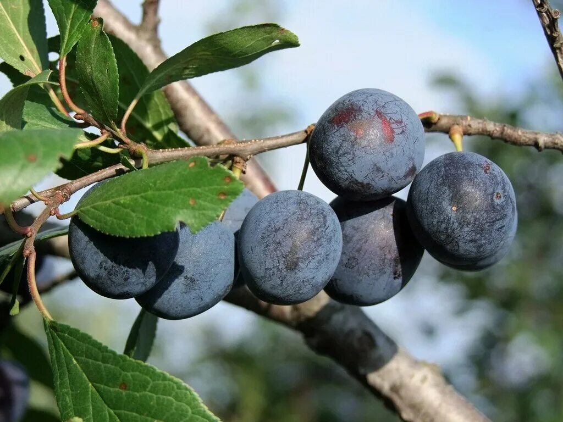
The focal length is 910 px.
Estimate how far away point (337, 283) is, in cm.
20.3
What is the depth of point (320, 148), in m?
0.19
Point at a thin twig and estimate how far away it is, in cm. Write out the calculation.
Location: (169, 157)
Edges: (0, 211), (308, 130)
Apparent size = √((308 - 0)² + (211 - 130)²) = 318 px
True size ≈ 6.6 cm
Depth = focal length · true size / apparent size = 910 · 6.6 / 318 = 18.9 cm
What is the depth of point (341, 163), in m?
0.19
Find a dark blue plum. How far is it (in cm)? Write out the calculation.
Location: (463, 210)
Edges: (440, 156), (487, 265)
Apparent size = √((487 - 440)² + (265 - 156)²) = 119 px
True size ≈ 2.5 cm
Depth = focal length · true size / apparent size = 910 · 2.5 / 119 = 19.1 cm
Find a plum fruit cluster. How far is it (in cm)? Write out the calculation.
Location: (315, 227)
Edges: (86, 281), (508, 180)
Apparent size = √((508 - 86)² + (281 - 180)²) = 434 px
True size ≈ 9.0 cm
Depth = focal length · true size / apparent size = 910 · 9.0 / 434 = 18.9 cm
